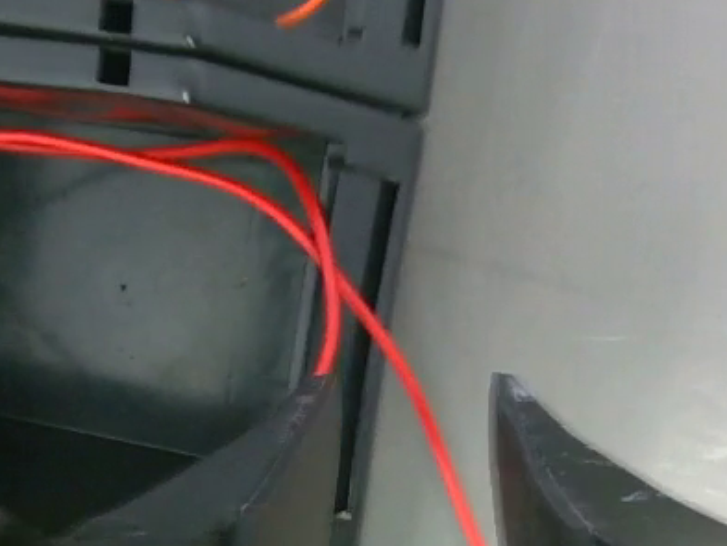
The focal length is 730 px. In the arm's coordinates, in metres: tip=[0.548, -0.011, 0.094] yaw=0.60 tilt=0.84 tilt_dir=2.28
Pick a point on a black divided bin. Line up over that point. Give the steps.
Black divided bin: pixel (369, 45)
Spot straight below the gripper: (439, 355)
Gap right in the image ≈ -0.011 m
Gap up in the image ≈ 0.076 m
Image right, in the arm's axes = (cos(yaw), sin(yaw)) = (cos(0.60), sin(0.60)) = (0.825, 0.565)
Image up, in the arm's axes = (-sin(yaw), cos(yaw)) = (-0.565, 0.825)
Move = gap right · image right + gap up · image up = -0.011 · (0.825, 0.565) + 0.076 · (-0.565, 0.825) = (-0.052, 0.056) m
Target = tip + move = (0.548, -0.011) + (-0.052, 0.056) = (0.496, 0.045) m
Length of the move = √((-0.052)² + 0.056²) = 0.076 m
Lined up before the move (within 0.02 m)? 0.076 ≥ 0.02, so no
